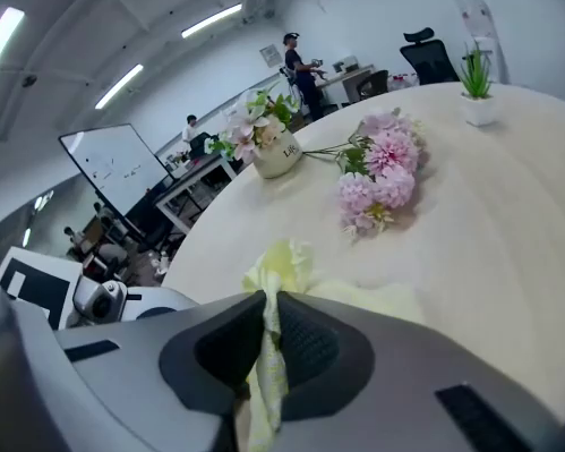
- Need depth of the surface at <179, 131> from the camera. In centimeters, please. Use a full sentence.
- Measured from the camera, the surface at <179, 131> is 351.1 cm away.
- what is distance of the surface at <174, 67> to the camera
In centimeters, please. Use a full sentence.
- The distance from the camera to the surface at <174, 67> is 263.9 cm.
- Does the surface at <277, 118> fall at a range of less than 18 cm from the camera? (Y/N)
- N
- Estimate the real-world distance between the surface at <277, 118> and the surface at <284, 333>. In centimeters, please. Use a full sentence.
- The 3D distance between the surface at <277, 118> and the surface at <284, 333> comes to 36.4 cm.
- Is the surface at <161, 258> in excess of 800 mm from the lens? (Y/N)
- Y
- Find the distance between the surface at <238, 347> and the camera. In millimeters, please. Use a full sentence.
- The depth of the surface at <238, 347> is 80 mm.
